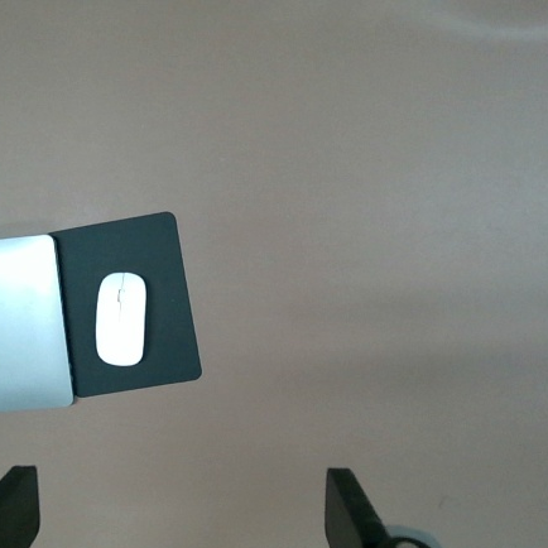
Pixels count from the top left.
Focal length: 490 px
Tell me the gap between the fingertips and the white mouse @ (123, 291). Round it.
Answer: 0.44 meters.
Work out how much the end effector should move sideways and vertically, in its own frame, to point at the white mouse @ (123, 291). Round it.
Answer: 0.10 meters left; 0.05 meters up.
